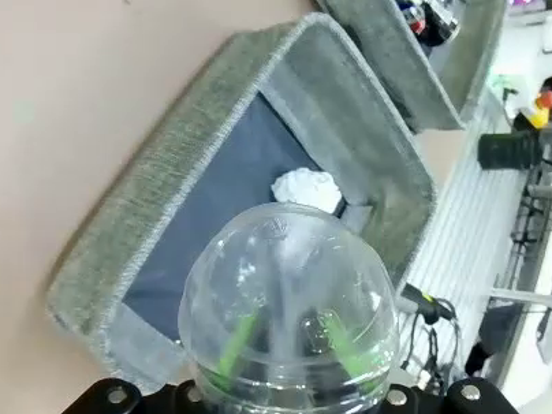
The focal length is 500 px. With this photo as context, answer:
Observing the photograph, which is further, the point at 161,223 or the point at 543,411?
the point at 543,411

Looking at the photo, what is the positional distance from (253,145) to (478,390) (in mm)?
317

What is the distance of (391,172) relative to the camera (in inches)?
18.22

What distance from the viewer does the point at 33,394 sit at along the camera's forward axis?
0.293 meters

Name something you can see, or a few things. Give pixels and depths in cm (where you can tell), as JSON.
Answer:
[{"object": "paper", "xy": [308, 190]}, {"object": "basket", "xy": [144, 222], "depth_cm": 27.5}]

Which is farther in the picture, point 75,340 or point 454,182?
point 454,182

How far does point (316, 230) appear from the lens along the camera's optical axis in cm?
11.8

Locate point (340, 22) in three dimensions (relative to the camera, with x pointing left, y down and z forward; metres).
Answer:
(-0.062, -0.175, 0.448)

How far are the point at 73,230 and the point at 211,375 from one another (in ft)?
0.803

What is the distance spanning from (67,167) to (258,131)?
162 mm

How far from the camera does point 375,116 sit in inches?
16.13

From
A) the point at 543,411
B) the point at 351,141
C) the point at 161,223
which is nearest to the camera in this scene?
the point at 161,223

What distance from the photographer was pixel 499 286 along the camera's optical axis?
108.2cm

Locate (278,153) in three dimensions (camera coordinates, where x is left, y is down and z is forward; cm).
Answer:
(-0.2, -4.5, 42.1)

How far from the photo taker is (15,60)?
280mm

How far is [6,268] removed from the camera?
0.283 m

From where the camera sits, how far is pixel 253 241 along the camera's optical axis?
117 mm

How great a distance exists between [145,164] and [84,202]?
50 millimetres
